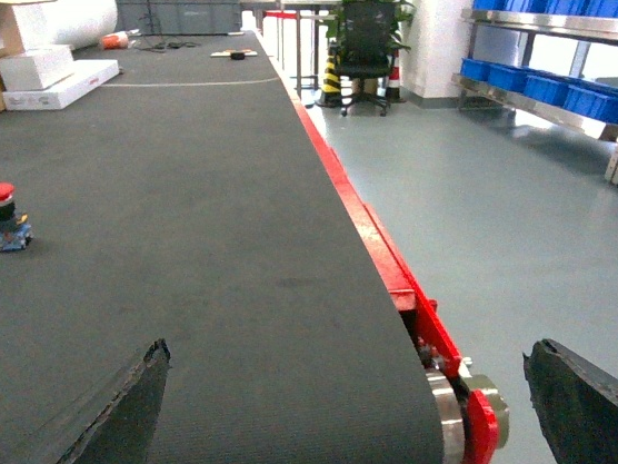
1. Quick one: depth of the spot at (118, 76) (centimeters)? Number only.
158.4
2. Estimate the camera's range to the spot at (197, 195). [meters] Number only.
0.712
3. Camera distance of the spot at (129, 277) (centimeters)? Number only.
50.2
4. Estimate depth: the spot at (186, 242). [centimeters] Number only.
57.7
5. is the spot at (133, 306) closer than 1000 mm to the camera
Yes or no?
Yes
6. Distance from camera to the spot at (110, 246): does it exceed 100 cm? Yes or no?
No
